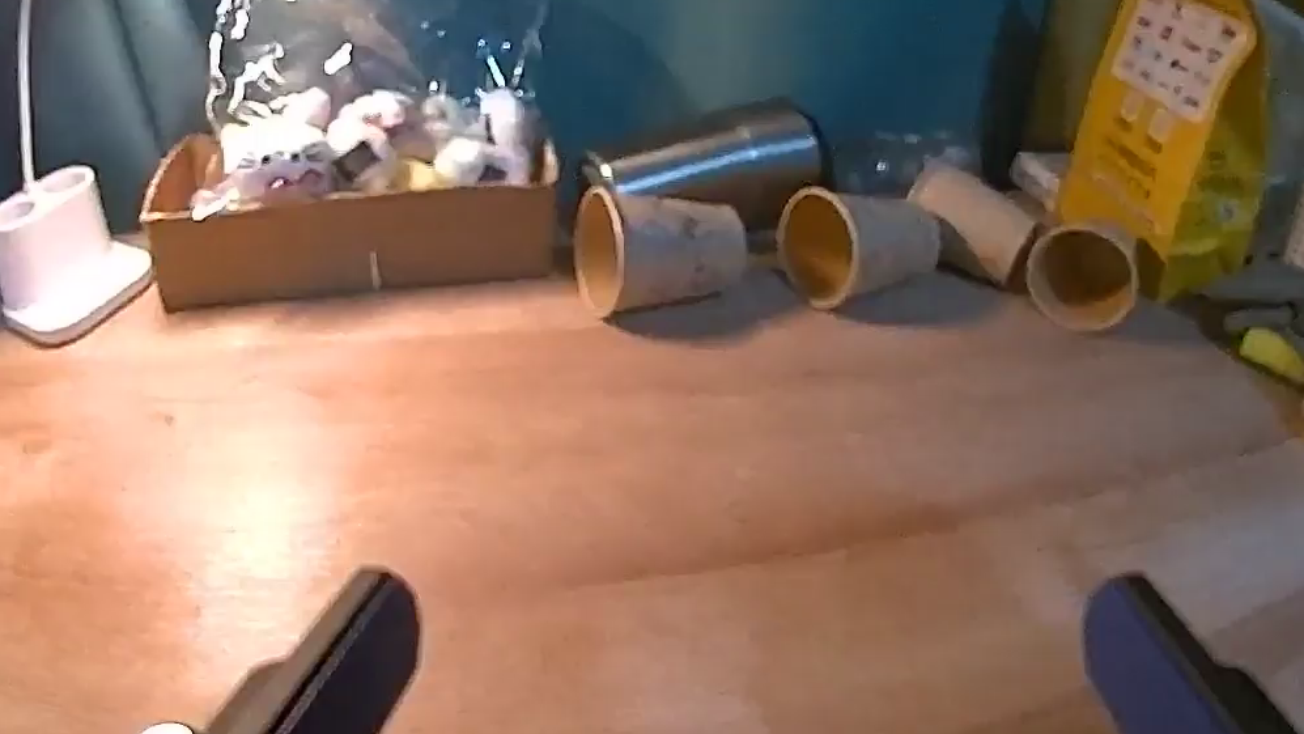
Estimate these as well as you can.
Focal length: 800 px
If an outpainting tool extended the scene outward past the paper cup located at (x=840, y=245), away from the desk lamp located at (x=63, y=270), which border would grow, right or left?
[a] right
[b] left
a
Horizontally in the camera view, the space between the paper cup located at (x=840, y=245) and the desk lamp located at (x=63, y=270) lies on which side of the desk lamp located at (x=63, y=270), right or left?
[a] right
[b] left
a
Trimming one side off the image so that the cardboard box located at (x=331, y=245) stays in, which side goes, the left or right?
[a] right
[b] left
a
